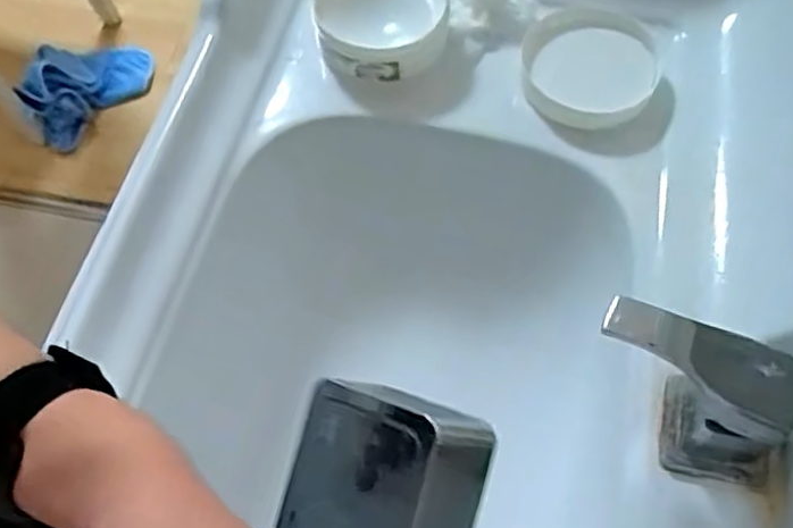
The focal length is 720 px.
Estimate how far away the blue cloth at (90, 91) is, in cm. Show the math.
Endpoints: (14, 88), (151, 88)
Actual size ≈ 27.7 cm
Size in pixels = 151 − 14 = 137 px
Depth = focal length × actual size ÷ size in pixels = 720 × 27.7 ÷ 137 = 145.6 cm
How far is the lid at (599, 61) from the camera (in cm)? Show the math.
Endpoints: (520, 68), (660, 69)
Actual size ≈ 10.6 cm
Size in pixels = √((660 − 520)² + (69 − 68)²) = 140 px
Depth = focal length × actual size ÷ size in pixels = 720 × 10.6 ÷ 140 = 54.5 cm
